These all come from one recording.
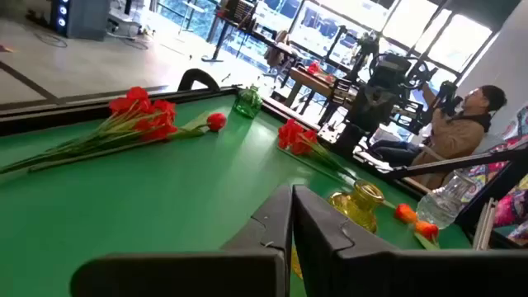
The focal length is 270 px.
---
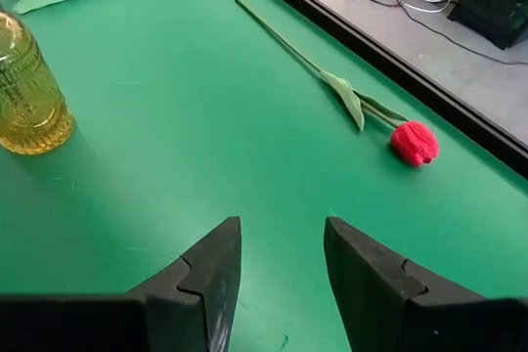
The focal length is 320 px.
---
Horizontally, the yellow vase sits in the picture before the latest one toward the right.
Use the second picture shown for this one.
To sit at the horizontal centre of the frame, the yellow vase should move right.
